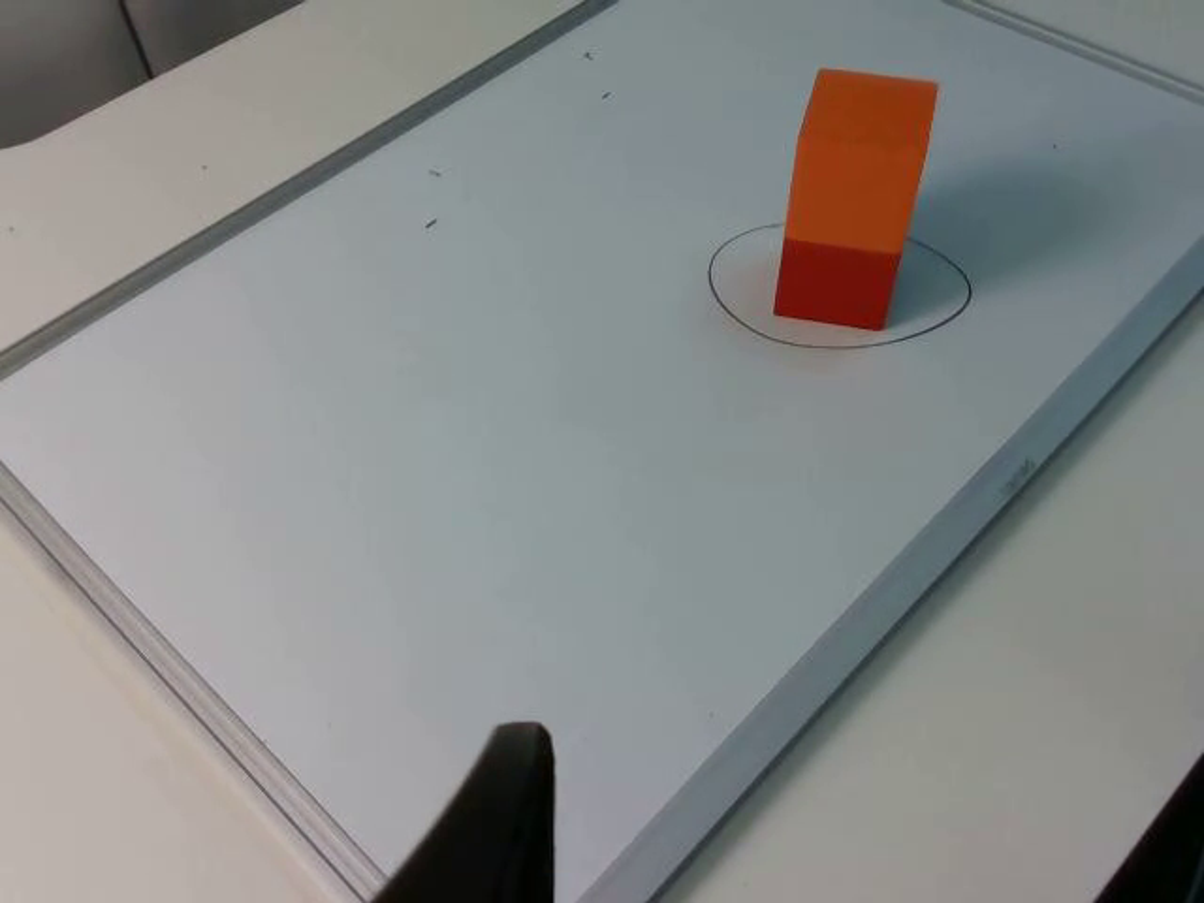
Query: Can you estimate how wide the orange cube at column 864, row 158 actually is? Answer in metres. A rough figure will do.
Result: 0.05
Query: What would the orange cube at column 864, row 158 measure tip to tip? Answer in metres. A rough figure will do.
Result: 0.11
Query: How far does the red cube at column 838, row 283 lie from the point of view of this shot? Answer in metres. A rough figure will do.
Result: 0.51
